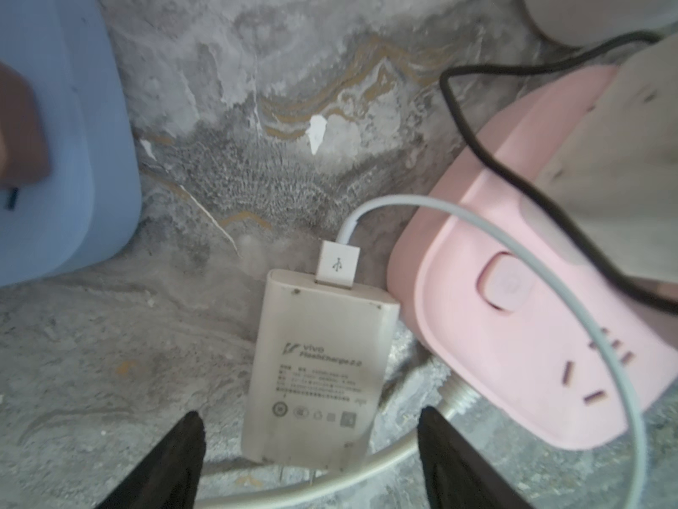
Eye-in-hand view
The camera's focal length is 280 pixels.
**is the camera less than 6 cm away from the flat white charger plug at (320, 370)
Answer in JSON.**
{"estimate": false}

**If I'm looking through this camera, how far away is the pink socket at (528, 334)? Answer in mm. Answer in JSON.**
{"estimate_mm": 97}

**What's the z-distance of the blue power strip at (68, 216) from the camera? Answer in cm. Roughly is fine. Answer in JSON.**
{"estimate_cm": 7}

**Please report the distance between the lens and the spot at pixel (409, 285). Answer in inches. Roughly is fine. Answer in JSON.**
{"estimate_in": 4}

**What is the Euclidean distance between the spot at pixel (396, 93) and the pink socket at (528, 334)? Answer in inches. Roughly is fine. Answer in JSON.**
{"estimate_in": 4}

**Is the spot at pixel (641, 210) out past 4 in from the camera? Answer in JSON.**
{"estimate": false}

